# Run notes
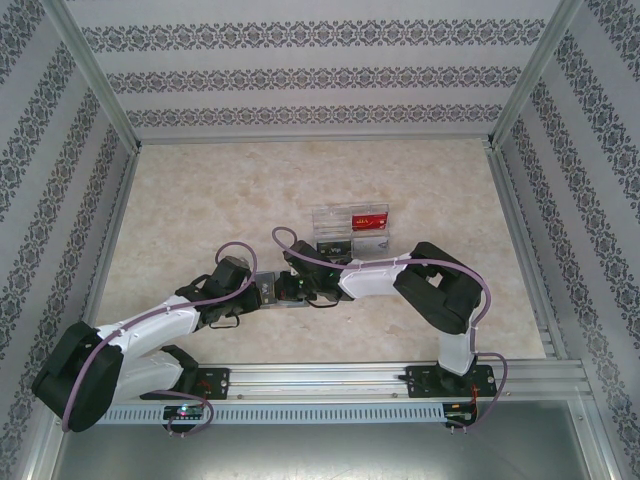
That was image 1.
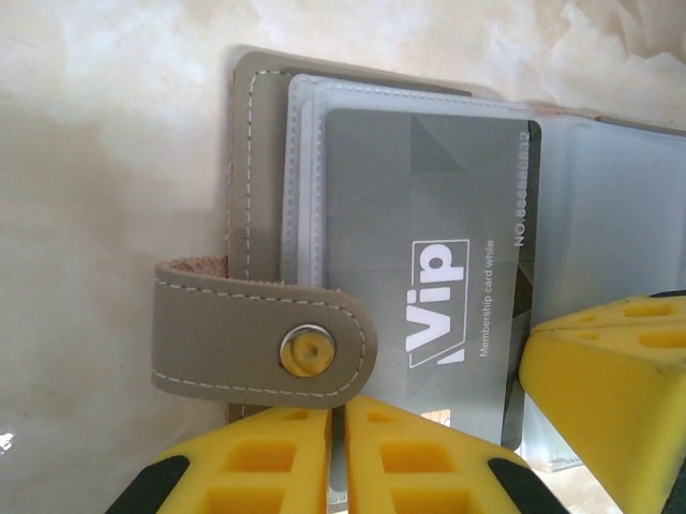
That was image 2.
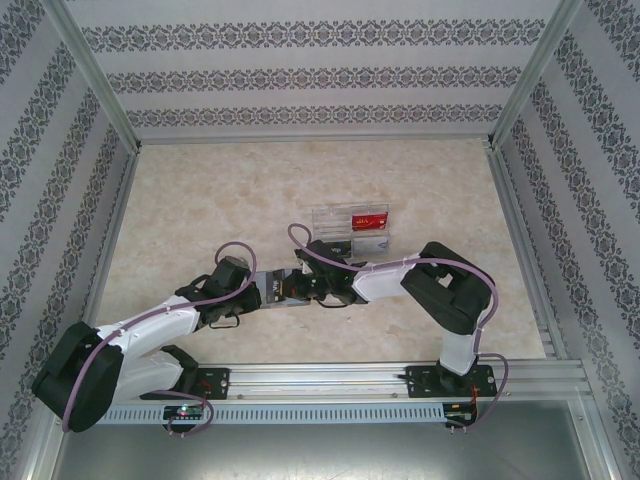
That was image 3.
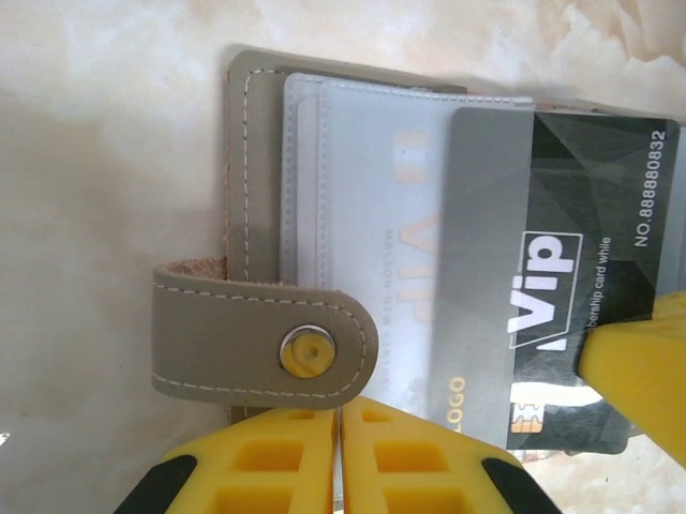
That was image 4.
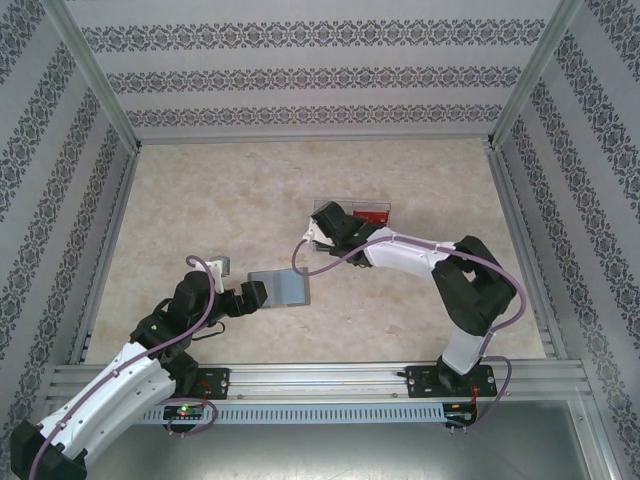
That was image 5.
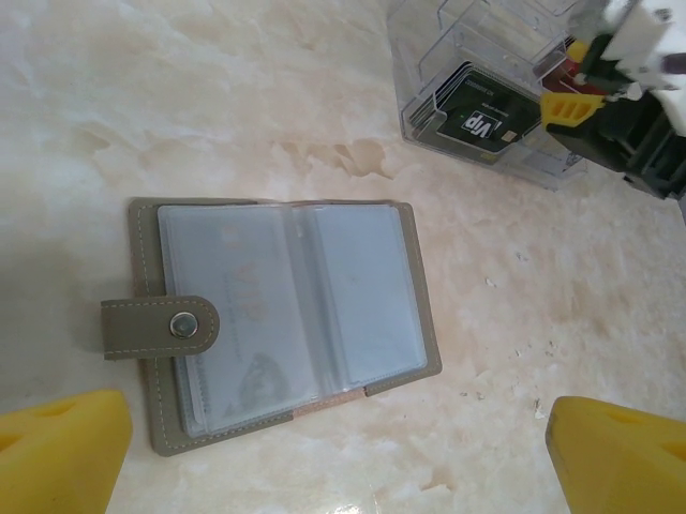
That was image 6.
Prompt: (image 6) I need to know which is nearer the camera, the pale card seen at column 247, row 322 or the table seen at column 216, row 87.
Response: The pale card.

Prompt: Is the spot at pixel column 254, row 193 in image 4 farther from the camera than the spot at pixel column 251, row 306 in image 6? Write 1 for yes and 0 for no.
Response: 0

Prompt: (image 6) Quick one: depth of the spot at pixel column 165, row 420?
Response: Approx. 6.4 in.

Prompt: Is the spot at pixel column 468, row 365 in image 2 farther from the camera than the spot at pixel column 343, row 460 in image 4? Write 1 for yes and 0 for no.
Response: 1

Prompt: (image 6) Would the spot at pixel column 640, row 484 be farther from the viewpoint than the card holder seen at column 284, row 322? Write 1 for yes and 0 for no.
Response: 0

